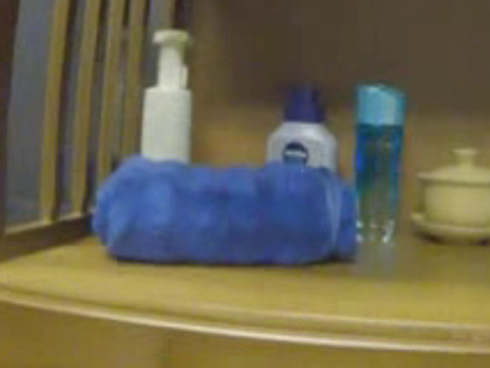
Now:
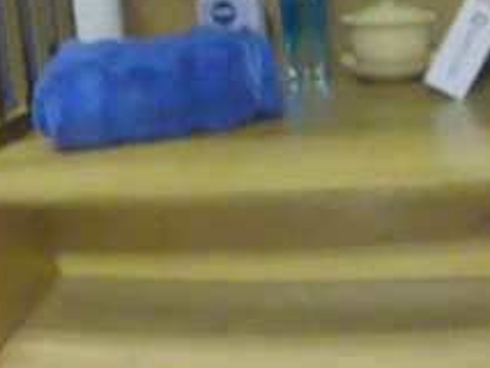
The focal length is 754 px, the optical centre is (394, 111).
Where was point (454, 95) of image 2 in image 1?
out of view
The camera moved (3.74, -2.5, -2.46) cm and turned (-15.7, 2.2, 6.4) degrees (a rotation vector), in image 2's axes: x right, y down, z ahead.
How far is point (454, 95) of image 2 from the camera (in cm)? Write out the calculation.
Match in image 1: out of view, so can't triangulate
Estimated depth ≈ 57.7 cm
